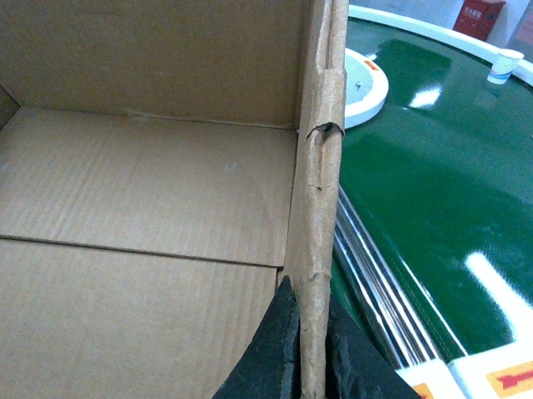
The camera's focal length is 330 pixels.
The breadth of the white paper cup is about 60 millimetres.
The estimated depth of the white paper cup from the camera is 1012 millimetres.
